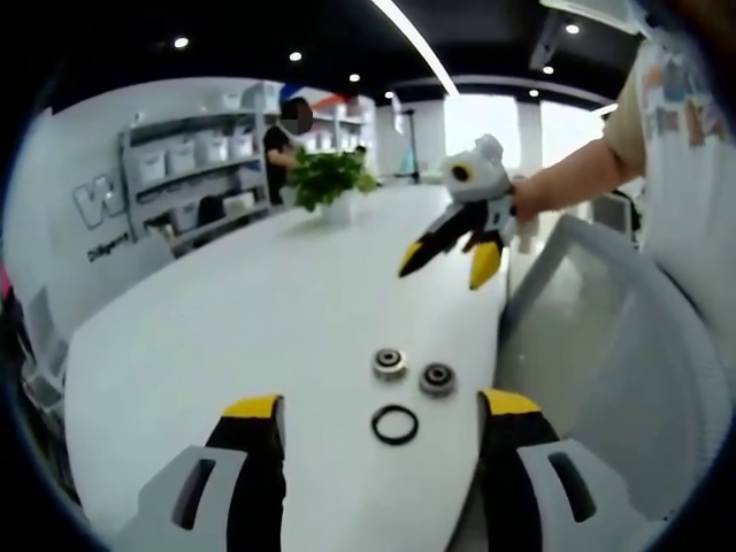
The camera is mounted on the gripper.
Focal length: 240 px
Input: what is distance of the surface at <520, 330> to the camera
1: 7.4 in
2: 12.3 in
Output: 2
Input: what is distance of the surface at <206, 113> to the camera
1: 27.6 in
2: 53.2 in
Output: 2
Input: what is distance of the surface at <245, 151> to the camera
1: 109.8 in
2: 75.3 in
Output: 2
